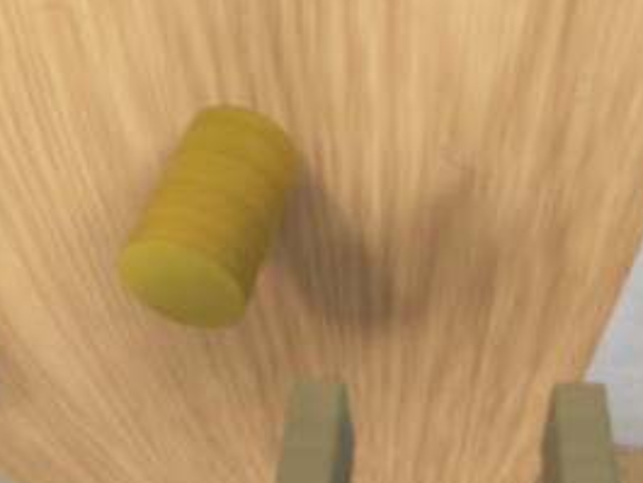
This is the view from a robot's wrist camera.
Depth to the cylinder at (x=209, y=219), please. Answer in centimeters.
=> approx. 17.4 cm
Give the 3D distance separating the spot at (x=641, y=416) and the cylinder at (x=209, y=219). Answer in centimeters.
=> approx. 158.3 cm
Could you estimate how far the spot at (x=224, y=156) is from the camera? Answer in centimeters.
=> approx. 18.6 cm
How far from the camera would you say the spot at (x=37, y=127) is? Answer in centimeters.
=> approx. 22.7 cm
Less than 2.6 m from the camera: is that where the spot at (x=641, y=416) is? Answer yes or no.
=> yes
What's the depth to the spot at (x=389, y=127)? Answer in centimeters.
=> approx. 19.0 cm
